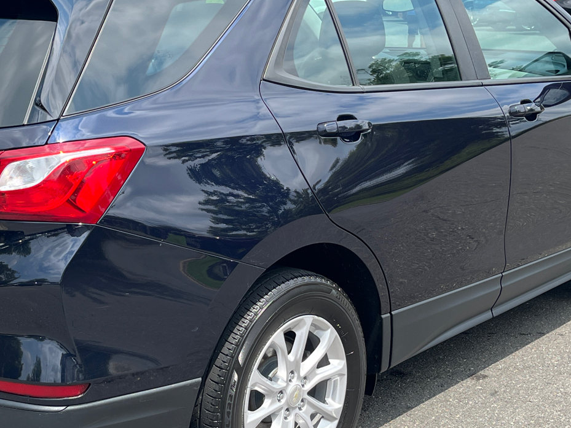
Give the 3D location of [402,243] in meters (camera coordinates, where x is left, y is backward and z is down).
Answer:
(-0.41, -3.23, 0.10)

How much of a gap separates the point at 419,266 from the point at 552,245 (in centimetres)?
104

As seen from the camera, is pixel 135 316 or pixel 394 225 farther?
pixel 394 225

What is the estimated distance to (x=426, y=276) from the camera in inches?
133

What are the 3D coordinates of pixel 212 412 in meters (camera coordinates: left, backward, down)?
(0.21, -2.59, 0.57)

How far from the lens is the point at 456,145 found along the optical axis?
11.2 ft

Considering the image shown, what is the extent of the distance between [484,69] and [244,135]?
1.44 m

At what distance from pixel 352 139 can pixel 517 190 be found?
3.55ft

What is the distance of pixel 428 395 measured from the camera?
3.88 meters

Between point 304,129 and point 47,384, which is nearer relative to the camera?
point 47,384

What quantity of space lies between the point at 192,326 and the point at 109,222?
0.40 m

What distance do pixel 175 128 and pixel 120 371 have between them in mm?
671

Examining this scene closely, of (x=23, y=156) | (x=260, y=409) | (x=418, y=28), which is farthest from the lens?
(x=418, y=28)

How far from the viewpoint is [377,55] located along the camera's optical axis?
327 cm

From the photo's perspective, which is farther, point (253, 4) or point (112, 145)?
point (253, 4)

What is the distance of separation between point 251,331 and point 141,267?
44 cm

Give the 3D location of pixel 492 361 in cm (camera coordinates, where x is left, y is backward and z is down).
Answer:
(-95, -427, 68)

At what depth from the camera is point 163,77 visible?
2.57m

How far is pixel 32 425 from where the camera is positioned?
7.58ft

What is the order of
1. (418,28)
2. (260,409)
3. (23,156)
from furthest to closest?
(418,28), (260,409), (23,156)

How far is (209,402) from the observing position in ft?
8.50

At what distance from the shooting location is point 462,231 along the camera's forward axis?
3507 millimetres

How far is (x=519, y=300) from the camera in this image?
4032mm
